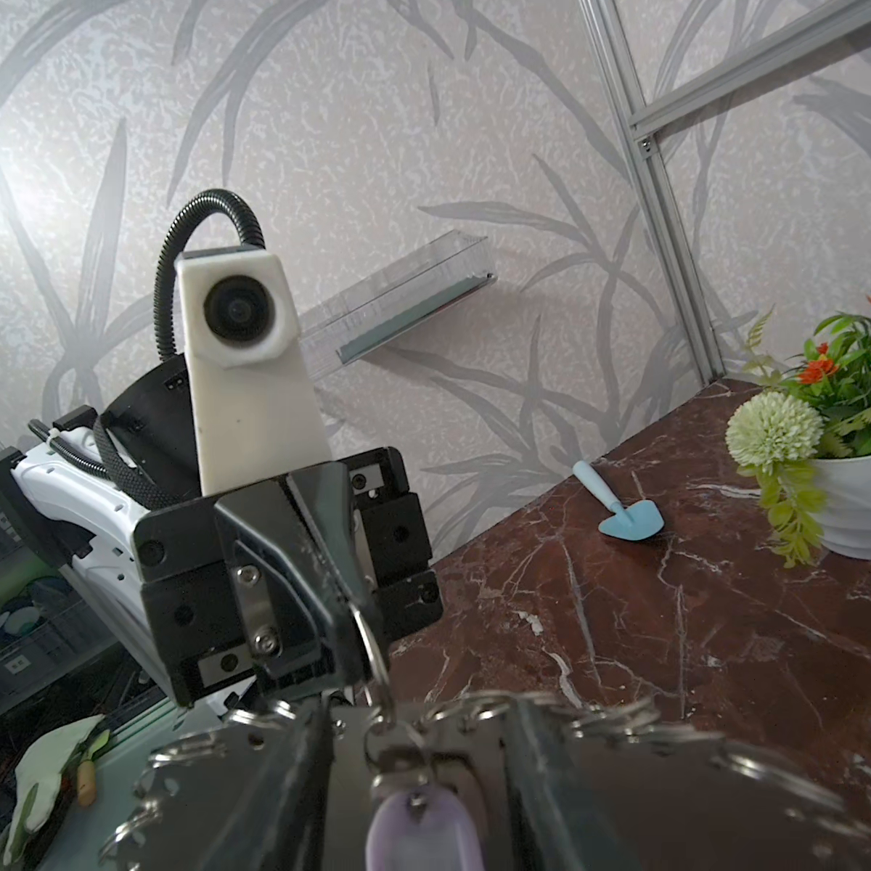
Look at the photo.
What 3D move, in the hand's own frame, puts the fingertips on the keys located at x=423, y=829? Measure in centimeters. right by 0.3 cm, then down by 0.1 cm, then back by 1.7 cm
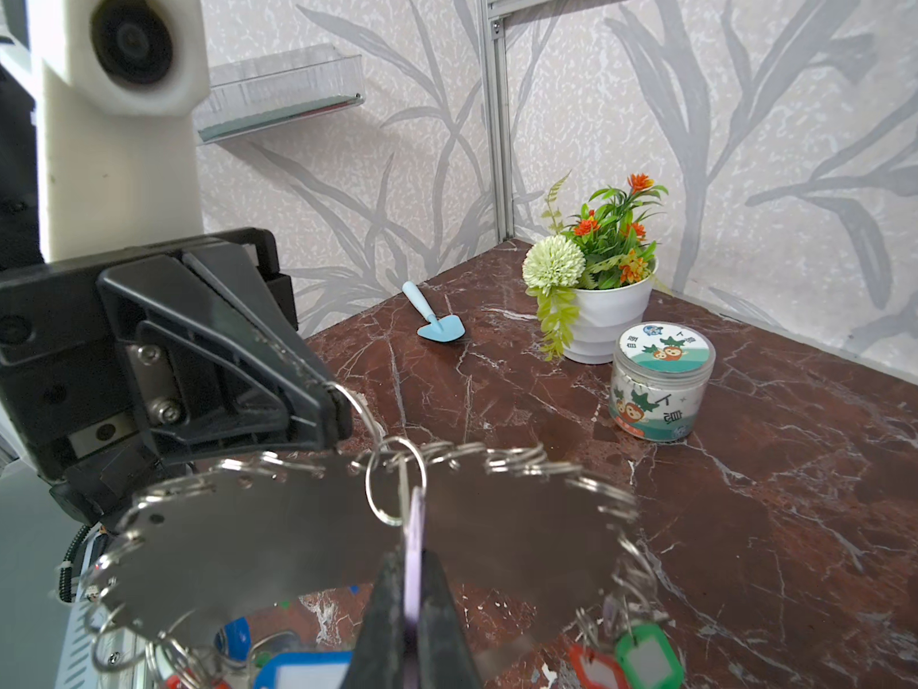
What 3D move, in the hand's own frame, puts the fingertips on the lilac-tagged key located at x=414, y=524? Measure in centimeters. right by 0.3 cm, then up by 1.5 cm, then back by 0.0 cm
